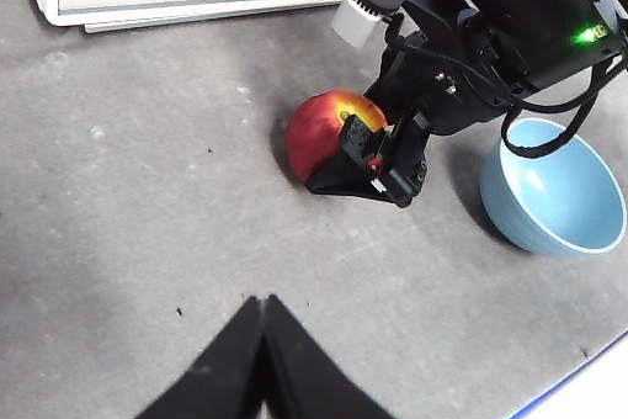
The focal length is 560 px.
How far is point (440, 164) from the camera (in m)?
0.492
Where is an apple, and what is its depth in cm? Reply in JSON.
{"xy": [319, 123], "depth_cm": 38.6}
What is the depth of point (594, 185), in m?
0.478
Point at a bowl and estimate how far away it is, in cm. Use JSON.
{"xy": [553, 194], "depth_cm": 49.8}
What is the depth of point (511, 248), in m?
0.472
